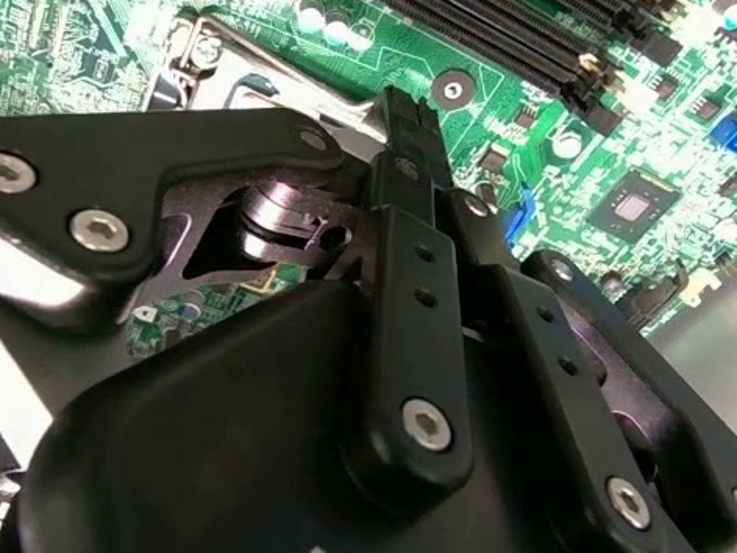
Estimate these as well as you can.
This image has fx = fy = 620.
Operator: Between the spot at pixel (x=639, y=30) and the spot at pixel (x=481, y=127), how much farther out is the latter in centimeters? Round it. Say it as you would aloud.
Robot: three centimetres
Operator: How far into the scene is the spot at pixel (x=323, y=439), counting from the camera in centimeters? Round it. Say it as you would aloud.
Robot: seven centimetres
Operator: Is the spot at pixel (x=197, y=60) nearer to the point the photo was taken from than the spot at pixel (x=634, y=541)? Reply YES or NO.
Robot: NO
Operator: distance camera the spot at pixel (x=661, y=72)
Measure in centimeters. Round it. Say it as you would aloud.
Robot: seventeen centimetres
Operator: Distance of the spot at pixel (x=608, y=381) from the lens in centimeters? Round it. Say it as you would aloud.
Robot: twelve centimetres
